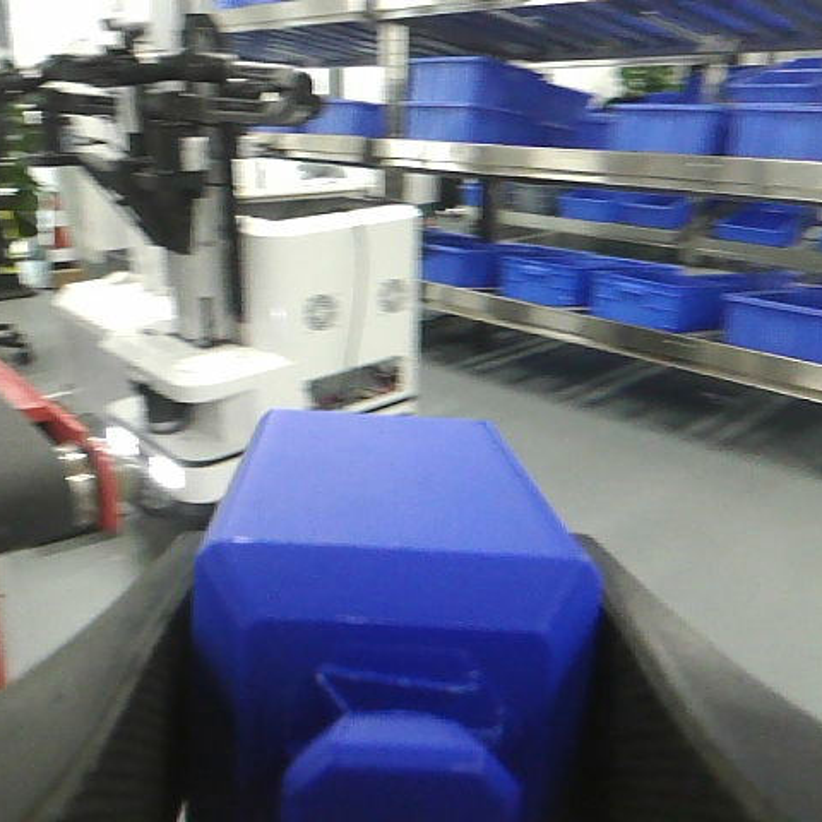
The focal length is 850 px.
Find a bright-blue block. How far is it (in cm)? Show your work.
Position in the image: (391, 512)
Endpoints: (192, 616), (601, 616)
Size in pixels = 601 - 192 = 409 px
Real size: about 4.6 cm
Distance = focal length * real size / size in pixels = 850 * 4.6 / 409 = 9.6 cm
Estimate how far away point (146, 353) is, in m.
2.033
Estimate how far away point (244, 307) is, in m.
2.016
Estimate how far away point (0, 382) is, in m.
1.054
